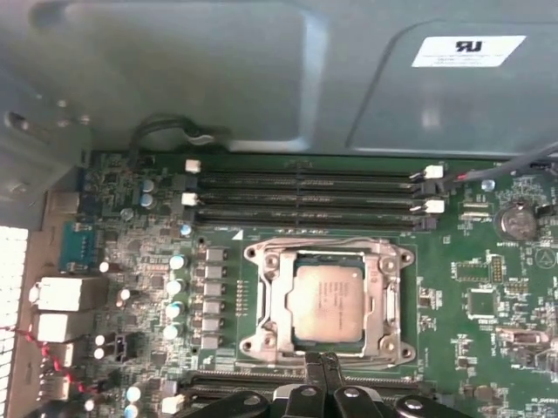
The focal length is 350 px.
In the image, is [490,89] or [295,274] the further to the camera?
[295,274]

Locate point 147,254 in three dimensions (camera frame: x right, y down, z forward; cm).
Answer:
(-8.2, 2.7, 21.7)

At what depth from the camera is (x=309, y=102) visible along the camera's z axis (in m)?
0.158

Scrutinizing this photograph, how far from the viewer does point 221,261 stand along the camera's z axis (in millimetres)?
212

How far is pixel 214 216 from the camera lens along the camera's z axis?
0.706 ft

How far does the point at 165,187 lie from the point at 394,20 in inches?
6.56

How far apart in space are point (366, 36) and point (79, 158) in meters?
0.155

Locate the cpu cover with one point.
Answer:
(329, 252)

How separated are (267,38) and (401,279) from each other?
15.6 centimetres

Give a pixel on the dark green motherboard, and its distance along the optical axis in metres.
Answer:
(488, 349), 0.201 metres

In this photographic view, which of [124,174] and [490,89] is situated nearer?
[490,89]

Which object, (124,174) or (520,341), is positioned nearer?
(520,341)

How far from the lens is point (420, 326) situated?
204 mm

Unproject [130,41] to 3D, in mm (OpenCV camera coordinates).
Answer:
(-52, -60, 119)

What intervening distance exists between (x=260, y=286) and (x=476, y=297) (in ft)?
0.425

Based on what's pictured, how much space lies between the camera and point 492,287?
0.677 feet

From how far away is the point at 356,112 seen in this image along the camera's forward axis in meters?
0.164

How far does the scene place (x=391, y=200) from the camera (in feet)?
0.699

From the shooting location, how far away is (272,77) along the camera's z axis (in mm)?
141
